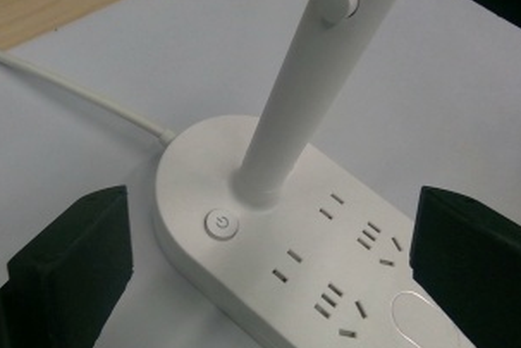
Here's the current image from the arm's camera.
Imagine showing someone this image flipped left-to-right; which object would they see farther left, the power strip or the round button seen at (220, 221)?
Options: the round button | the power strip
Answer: the power strip
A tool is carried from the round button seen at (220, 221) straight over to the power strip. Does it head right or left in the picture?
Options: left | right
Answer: right
